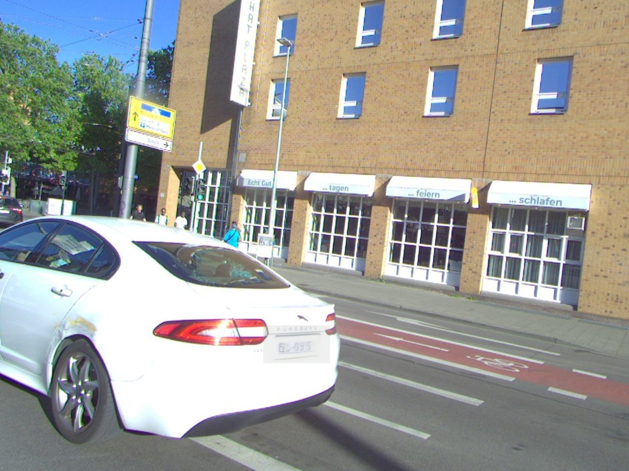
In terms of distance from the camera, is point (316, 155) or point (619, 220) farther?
point (316, 155)

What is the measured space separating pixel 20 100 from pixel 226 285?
65.6 metres

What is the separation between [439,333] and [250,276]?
719cm

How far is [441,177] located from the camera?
17826 millimetres

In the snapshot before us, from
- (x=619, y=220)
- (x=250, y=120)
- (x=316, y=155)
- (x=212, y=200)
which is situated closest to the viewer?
(x=619, y=220)

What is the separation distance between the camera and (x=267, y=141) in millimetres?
22908

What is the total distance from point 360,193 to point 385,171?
1.26m

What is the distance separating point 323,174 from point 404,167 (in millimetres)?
3709

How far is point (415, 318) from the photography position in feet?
40.1

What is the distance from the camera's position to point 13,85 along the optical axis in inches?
2364

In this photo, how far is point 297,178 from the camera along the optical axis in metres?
21.7

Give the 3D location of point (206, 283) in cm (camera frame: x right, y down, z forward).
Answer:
(-70, 31, 341)

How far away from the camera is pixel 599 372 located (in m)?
8.13

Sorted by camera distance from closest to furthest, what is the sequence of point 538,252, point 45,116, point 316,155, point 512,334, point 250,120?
1. point 512,334
2. point 538,252
3. point 316,155
4. point 250,120
5. point 45,116

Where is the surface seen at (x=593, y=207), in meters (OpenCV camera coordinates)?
(8.57, -0.82, 14.78)

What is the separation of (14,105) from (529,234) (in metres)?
62.1

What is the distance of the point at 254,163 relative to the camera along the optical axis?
23.3m

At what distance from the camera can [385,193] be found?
62.8 ft

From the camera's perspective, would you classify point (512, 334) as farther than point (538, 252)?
No

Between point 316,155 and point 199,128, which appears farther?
point 199,128

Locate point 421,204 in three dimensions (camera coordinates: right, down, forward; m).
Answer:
(3.99, -1.12, 18.45)

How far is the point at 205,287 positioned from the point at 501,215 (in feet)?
50.1

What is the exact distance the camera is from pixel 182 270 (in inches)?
135
